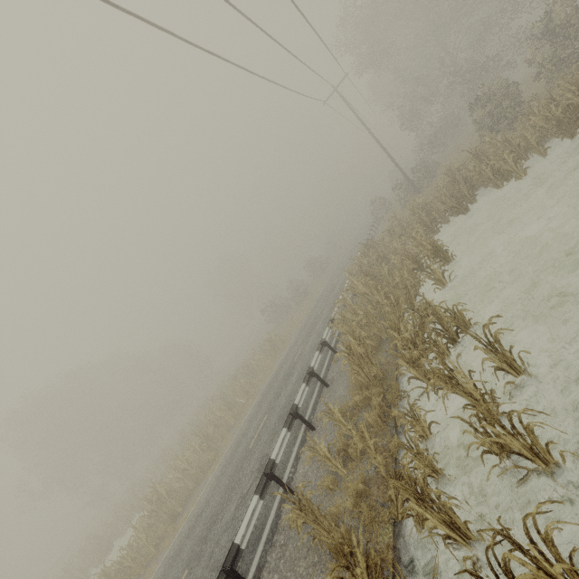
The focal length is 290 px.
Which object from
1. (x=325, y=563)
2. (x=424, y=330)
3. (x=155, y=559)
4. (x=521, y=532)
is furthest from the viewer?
(x=155, y=559)

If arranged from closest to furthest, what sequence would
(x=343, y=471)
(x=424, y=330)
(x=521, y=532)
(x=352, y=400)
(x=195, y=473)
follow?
(x=521, y=532) < (x=343, y=471) < (x=424, y=330) < (x=352, y=400) < (x=195, y=473)

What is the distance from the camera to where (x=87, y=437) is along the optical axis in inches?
1362

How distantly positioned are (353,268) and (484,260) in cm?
664

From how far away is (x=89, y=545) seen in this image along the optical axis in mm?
22906

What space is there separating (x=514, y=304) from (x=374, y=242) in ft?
37.3

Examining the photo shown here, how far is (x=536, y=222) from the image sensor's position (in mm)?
9344

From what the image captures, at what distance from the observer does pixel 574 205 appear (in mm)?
8391

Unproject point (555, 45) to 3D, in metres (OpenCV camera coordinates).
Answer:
(13.23, -12.15, 14.42)

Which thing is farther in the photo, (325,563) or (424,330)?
(424,330)

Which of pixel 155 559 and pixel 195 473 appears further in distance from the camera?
pixel 195 473

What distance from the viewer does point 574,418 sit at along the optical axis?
4449mm

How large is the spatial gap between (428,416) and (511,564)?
2993mm

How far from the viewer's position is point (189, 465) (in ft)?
50.6

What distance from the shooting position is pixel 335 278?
29.6 metres

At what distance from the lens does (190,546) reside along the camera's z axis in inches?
372

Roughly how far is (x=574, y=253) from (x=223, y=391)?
2844 cm

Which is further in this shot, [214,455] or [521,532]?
[214,455]
